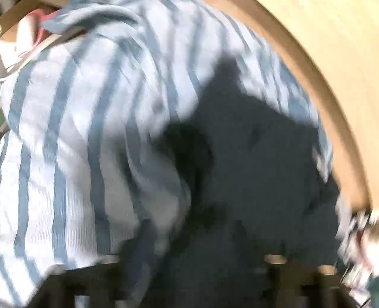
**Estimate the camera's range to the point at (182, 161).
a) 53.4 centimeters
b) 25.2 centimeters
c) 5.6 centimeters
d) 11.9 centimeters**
b

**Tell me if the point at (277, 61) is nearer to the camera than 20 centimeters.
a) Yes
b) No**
b

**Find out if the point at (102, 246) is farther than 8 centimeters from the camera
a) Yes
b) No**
a

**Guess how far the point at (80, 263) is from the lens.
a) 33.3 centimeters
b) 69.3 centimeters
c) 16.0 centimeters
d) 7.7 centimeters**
c

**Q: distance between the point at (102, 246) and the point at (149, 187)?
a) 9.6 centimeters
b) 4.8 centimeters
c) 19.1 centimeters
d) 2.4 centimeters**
a

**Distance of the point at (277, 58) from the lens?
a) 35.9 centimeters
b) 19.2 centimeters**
a

